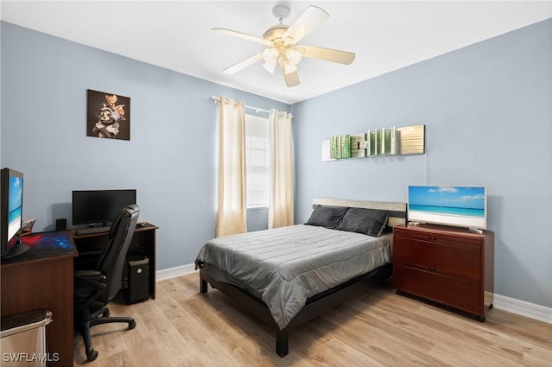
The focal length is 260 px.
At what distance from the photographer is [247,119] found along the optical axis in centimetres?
438

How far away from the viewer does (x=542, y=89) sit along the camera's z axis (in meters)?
2.45

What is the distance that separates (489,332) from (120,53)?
4.70 m

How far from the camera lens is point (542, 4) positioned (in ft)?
7.25

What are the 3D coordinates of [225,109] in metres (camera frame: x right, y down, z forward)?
(-0.77, -1.12, 3.92)

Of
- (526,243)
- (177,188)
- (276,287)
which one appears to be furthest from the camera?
(177,188)

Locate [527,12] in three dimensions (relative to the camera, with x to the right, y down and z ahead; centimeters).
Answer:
(224, -152, 231)

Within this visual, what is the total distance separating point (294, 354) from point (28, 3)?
3620 millimetres

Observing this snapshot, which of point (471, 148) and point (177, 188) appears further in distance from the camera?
point (177, 188)

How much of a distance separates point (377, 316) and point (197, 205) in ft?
8.64

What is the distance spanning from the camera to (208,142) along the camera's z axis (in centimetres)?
385

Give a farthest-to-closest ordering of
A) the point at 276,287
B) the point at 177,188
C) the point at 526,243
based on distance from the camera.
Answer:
the point at 177,188, the point at 526,243, the point at 276,287

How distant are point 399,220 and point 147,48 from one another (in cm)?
369

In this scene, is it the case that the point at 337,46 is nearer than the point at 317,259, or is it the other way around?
the point at 317,259

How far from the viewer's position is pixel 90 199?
275cm

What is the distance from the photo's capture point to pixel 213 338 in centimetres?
215

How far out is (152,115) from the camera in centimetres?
334

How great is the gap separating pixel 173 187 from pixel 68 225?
118 cm

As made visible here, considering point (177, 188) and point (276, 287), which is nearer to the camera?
point (276, 287)

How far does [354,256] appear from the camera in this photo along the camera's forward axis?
8.69 feet

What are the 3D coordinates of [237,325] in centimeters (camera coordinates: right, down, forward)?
(-35, 128, 235)

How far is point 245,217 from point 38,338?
2.82 meters

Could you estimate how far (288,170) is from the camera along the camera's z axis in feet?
15.8
